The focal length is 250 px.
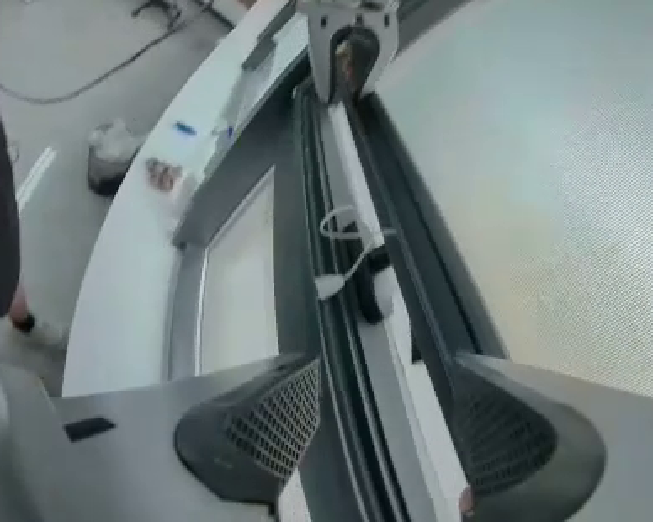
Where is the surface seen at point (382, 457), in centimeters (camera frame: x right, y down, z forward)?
(3.8, 15.8, 17.6)

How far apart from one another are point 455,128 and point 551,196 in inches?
5.70

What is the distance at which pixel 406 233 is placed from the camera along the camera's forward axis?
6.94 inches

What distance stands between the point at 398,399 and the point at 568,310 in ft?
0.540

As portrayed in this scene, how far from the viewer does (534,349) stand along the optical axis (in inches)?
6.06

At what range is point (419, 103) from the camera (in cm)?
30.4

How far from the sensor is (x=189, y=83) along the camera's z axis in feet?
4.067

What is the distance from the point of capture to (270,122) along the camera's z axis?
0.529 metres

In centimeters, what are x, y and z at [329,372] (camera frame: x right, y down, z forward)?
(0.0, 9.3, 20.8)

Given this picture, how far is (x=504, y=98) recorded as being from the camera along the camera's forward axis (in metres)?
0.207

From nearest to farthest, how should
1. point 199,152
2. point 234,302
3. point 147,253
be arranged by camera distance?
point 234,302
point 147,253
point 199,152

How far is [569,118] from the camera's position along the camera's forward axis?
0.490 feet

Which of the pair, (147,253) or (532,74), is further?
(147,253)

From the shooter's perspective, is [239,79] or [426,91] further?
[239,79]

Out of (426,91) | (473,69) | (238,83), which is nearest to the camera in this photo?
(473,69)

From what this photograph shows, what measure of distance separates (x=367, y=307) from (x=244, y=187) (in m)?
0.579

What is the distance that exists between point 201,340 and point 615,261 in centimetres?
90.5

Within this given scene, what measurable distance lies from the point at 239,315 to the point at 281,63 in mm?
1204

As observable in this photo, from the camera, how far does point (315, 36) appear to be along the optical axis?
206 millimetres

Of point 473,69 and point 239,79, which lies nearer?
point 473,69

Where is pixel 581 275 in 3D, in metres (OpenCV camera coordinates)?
(0.192, 0.017, 0.135)

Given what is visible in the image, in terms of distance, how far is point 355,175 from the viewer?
366 mm

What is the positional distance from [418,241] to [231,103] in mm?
1677
